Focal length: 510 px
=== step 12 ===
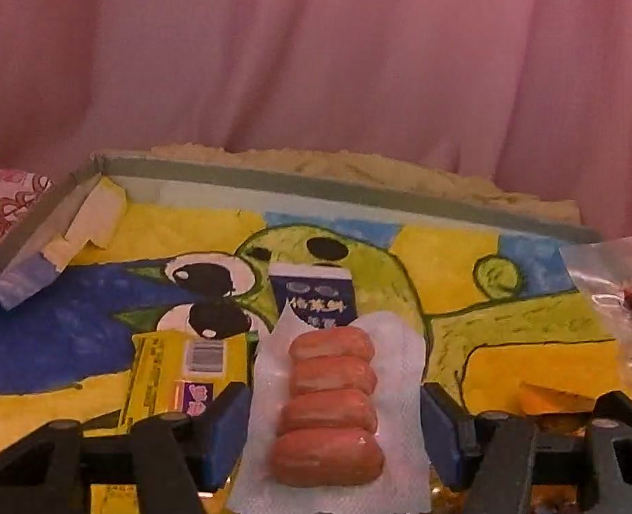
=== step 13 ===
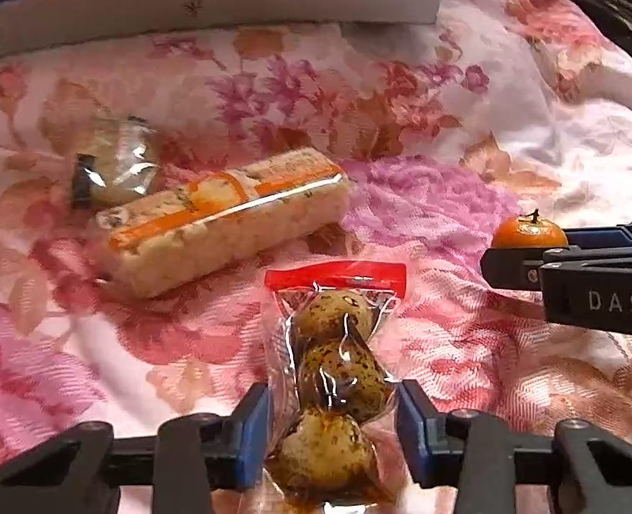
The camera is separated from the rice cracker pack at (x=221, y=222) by 0.219 metres.
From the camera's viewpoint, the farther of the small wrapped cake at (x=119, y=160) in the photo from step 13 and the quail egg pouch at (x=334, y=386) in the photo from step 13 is the small wrapped cake.
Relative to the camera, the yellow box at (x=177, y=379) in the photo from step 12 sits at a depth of 0.194 metres.
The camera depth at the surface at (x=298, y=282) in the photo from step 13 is 0.191 metres.
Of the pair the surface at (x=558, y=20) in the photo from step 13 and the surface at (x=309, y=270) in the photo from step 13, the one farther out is the surface at (x=558, y=20) in the photo from step 13.
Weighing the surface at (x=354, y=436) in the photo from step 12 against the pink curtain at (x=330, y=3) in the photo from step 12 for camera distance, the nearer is the surface at (x=354, y=436) in the photo from step 12.
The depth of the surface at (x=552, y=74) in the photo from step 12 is 0.400 metres.
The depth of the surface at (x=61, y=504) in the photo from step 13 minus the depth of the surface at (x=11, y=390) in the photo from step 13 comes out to -0.106 metres.
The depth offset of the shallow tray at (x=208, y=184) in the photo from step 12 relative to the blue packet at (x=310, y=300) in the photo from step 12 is 0.065 metres.
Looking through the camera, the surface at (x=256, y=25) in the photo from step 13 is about 0.301 metres away.
